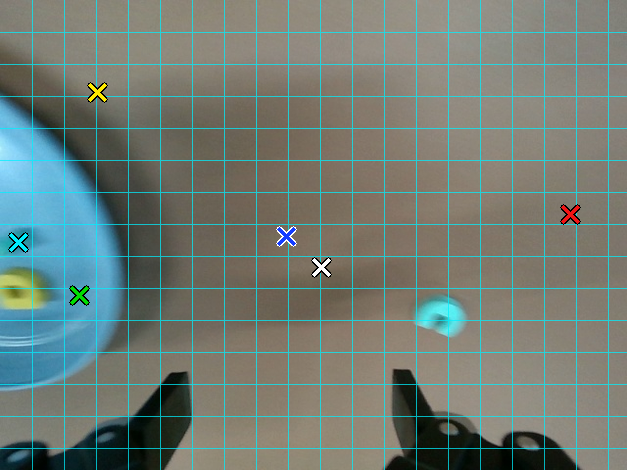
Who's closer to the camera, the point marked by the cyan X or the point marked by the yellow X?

point marked by the yellow X

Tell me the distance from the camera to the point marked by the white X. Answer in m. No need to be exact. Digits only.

0.21

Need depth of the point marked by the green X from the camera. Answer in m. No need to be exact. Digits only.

0.22

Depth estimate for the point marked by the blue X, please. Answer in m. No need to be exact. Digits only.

0.21

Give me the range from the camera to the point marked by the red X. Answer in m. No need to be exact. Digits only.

0.19

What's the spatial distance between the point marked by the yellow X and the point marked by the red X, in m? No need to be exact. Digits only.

0.24

